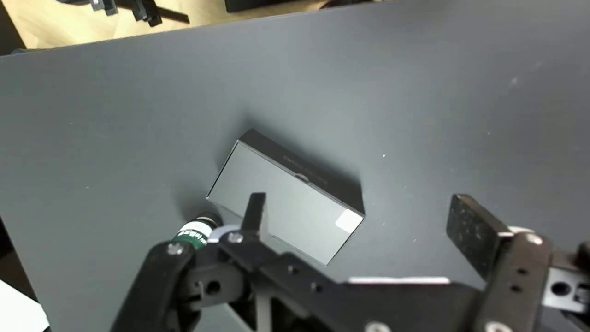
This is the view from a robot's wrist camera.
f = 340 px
<question>Find the distance between the jar @ [192, 233] and the camera.
(A) 297 mm
(B) 499 mm
(C) 841 mm
(D) 1416 mm</question>
<answer>(B)</answer>
<question>How long would a straight line from the black oblong box @ [281, 193] to the jar @ [192, 233] be?
(A) 83 mm
(B) 153 mm</question>
<answer>(B)</answer>
<question>In the actual world, the point at [536, 148] is how far from the point at [74, 190]?
(A) 737 mm
(B) 359 mm</question>
<answer>(A)</answer>
<question>Give me the depth of the black oblong box @ [281, 193].
(A) 857 mm
(B) 456 mm
(C) 243 mm</question>
<answer>(B)</answer>
<question>The point at [305, 300] and the point at [74, 190]: how much farther off is the second one?
(A) 509 mm
(B) 238 mm
(C) 112 mm</question>
<answer>(A)</answer>
